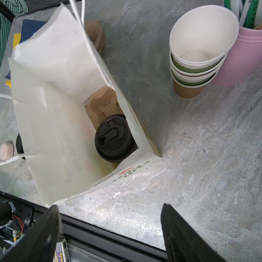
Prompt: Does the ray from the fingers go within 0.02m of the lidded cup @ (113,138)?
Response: No.

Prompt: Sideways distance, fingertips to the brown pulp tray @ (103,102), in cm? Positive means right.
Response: -1.4

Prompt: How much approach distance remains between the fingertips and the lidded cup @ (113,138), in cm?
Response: 16.9

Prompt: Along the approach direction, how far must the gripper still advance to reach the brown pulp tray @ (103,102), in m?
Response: 0.338

